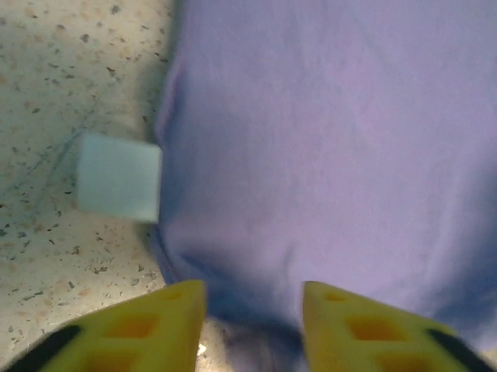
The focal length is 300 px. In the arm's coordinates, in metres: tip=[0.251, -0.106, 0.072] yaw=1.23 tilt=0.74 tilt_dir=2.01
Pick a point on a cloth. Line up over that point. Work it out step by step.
Cloth: at (327, 128)
Where the gripper would land: (187, 260)
Error right in the picture ~ 0.092 m
Error up in the picture ~ 0.073 m
Picture right, in the arm's axes = (cos(yaw), sin(yaw)) = (cos(1.23), sin(1.23)) = (0.334, 0.942)
Picture up, in the arm's axes = (-sin(yaw), cos(yaw)) = (-0.942, 0.334)
Move = error right * picture right + error up * picture up = 0.092 * (0.334, 0.942) + 0.073 * (-0.942, 0.334) = (-0.038, 0.111) m
Target = tip + move = (0.251, -0.106) + (-0.038, 0.111) = (0.213, 0.005) m
Length of the move = sqrt((-0.038)**2 + 0.111**2) = 0.117 m
Lined up before the move (within 0.02 m)? 0.117 >= 0.02, so no
